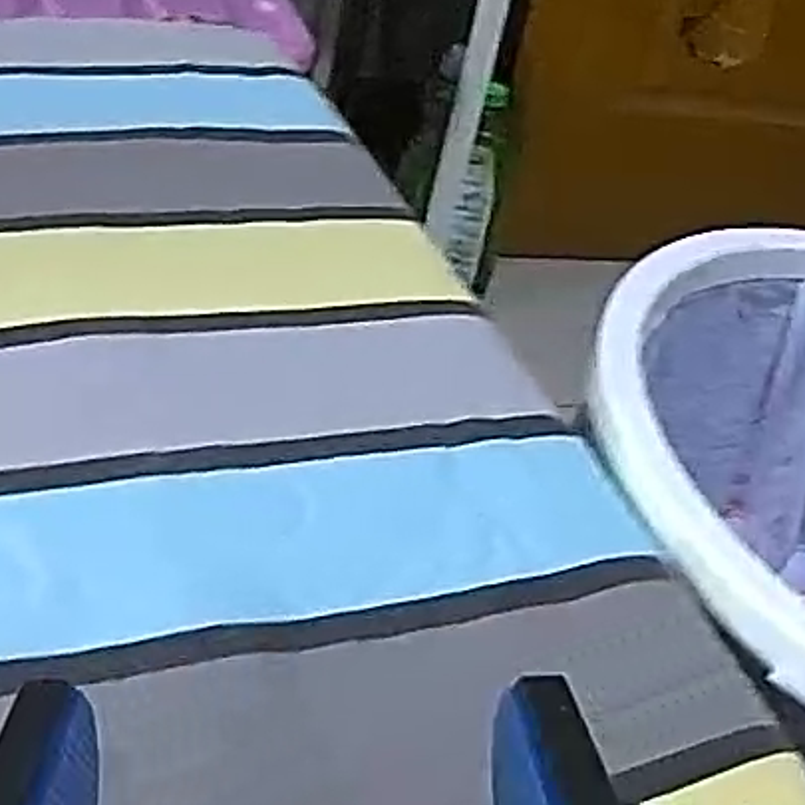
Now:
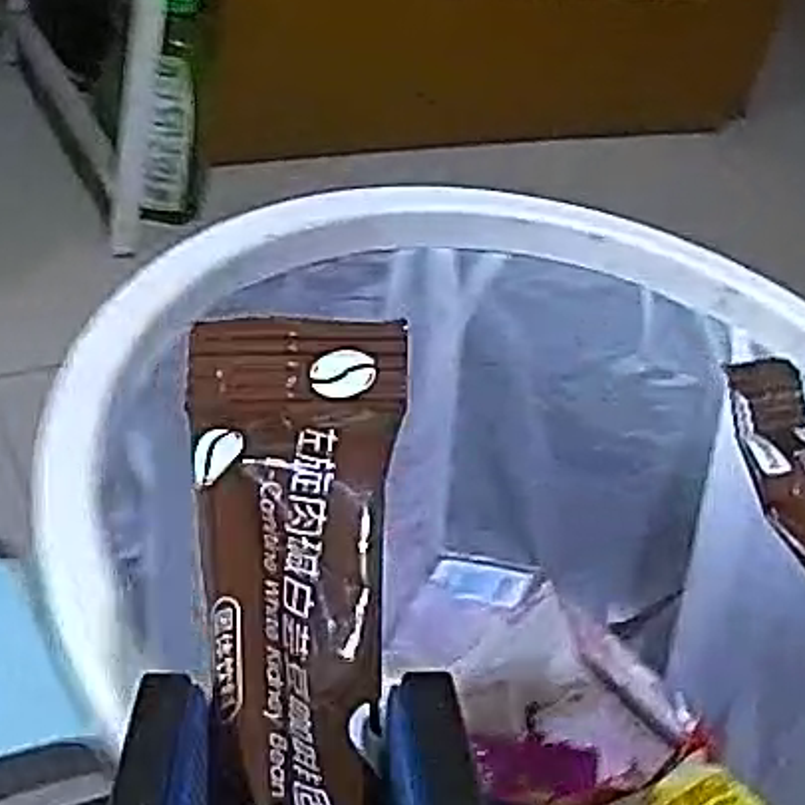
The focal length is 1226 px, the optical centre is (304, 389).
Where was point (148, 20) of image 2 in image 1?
[468, 110]
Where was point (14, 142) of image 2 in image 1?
hidden
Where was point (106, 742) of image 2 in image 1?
[676, 562]
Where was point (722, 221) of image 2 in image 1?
out of view
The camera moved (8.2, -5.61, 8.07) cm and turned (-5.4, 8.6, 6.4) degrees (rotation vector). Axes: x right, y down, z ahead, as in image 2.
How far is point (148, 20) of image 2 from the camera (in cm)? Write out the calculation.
Match in image 1: (468, 110)
Lens distortion: too large to triangulate
Depth by eye ≈ 99.5 cm
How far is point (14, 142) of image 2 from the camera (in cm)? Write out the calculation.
Match in image 1: hidden, so can't triangulate
Depth by eye ≈ 127.9 cm
